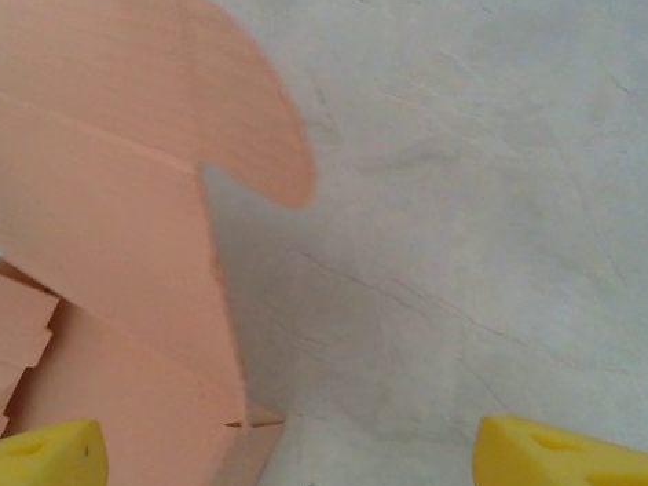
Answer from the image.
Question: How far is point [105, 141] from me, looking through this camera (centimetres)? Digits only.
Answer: 12.8

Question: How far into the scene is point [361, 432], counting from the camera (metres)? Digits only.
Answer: 0.213

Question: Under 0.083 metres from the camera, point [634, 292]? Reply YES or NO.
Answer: NO

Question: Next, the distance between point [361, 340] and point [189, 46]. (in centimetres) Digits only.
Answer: 15.0

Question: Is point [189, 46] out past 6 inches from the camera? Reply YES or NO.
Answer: NO

